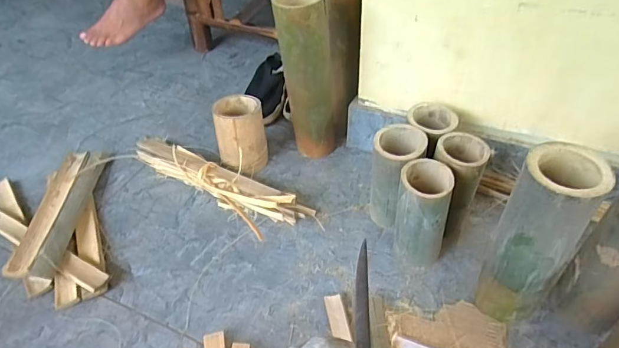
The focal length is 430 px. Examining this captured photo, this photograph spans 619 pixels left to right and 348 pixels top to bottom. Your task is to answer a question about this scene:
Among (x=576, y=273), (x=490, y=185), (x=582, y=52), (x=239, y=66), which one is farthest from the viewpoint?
(x=239, y=66)

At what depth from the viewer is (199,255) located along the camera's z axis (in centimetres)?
73.3

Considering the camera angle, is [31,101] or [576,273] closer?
[576,273]

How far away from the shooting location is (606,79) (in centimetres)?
64.6

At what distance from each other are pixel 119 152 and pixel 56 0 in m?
1.031

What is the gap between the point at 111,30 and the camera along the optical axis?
1.058m

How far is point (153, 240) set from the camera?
0.759m

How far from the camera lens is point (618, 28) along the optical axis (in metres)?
0.599

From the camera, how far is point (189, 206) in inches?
32.27

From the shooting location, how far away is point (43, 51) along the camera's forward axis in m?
1.338

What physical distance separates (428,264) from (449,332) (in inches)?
4.39

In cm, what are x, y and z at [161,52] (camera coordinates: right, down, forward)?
(-44.7, -36.7, 129.7)

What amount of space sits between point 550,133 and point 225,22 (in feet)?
2.775

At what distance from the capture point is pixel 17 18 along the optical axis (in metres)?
1.536

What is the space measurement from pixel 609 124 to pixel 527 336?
1.144 ft

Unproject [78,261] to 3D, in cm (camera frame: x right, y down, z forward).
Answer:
(-37.2, 14.1, 68.9)

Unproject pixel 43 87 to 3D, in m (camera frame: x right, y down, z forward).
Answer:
(-0.727, -0.236, 1.168)

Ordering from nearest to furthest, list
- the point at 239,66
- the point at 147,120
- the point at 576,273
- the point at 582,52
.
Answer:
1. the point at 576,273
2. the point at 582,52
3. the point at 147,120
4. the point at 239,66

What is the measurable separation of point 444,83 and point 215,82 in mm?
628

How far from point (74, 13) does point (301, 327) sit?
4.756 ft

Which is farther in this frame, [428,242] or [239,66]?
[239,66]

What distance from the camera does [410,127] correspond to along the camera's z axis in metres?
0.696

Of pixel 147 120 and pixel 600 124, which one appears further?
pixel 147 120
